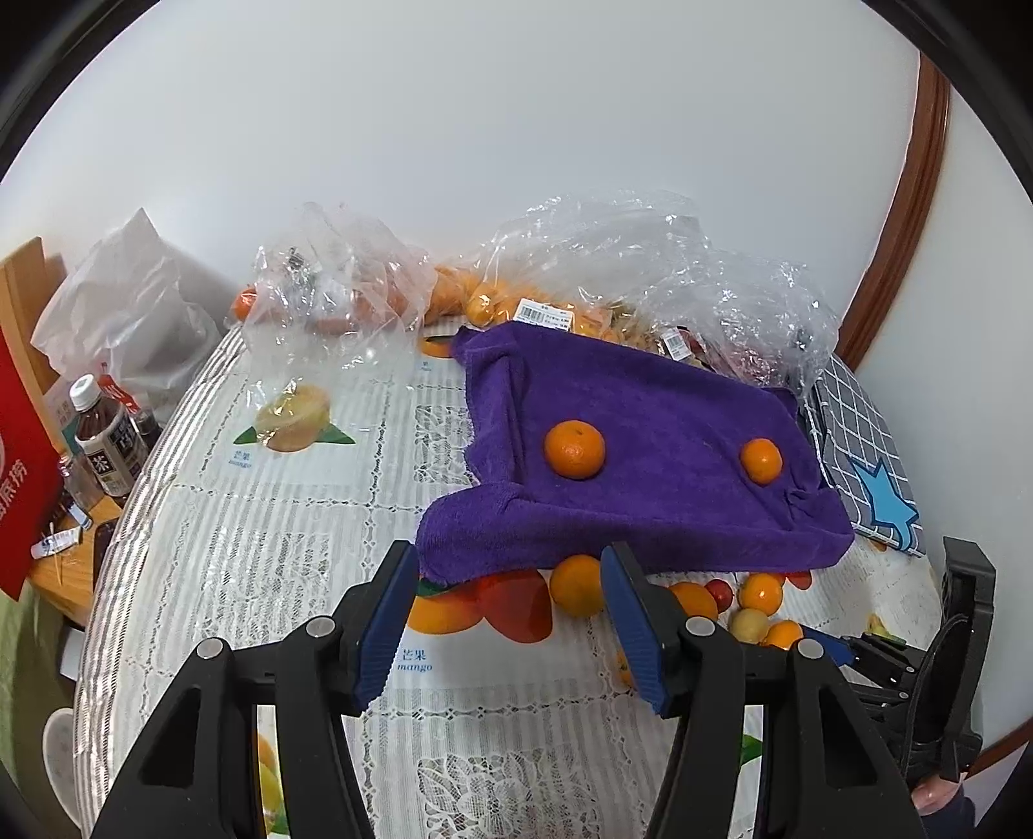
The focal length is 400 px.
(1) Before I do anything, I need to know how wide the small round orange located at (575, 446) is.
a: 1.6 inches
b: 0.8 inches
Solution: a
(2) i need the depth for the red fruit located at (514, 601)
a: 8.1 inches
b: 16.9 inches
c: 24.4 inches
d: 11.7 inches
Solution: a
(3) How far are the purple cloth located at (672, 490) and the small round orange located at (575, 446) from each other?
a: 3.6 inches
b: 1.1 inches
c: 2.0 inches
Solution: a
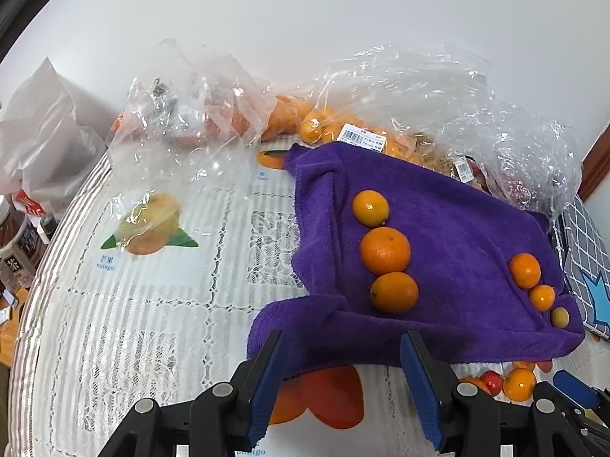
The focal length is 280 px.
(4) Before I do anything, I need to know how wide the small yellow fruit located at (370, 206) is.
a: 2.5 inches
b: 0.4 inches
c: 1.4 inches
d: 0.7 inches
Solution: c
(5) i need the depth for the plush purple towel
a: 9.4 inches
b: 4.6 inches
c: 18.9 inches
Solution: a
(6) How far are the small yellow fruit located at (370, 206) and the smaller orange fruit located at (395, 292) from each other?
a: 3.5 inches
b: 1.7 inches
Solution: a
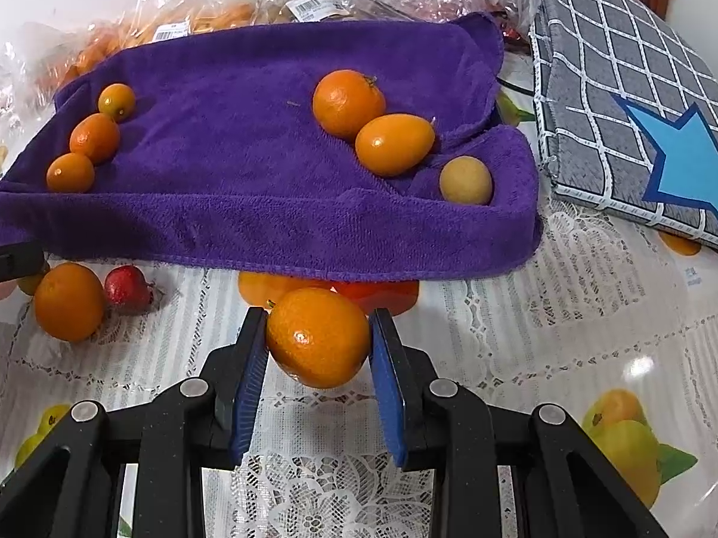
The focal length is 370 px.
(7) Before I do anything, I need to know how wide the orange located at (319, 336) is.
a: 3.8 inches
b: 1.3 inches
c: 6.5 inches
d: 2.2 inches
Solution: b
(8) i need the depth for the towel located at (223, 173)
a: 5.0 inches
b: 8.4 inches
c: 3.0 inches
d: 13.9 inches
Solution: b
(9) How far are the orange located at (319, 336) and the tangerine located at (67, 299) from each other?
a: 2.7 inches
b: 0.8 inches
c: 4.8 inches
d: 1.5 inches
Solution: c
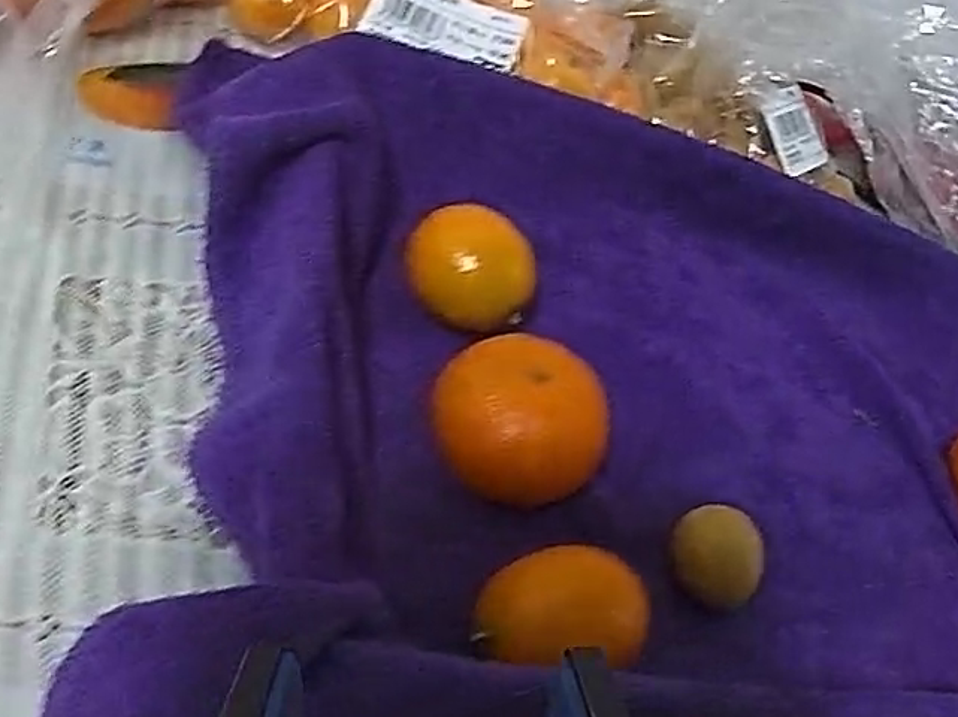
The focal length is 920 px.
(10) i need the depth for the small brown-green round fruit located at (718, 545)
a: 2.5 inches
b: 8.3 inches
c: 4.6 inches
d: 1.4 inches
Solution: b
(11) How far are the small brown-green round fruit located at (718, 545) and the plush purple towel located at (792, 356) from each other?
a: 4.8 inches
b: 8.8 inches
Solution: a
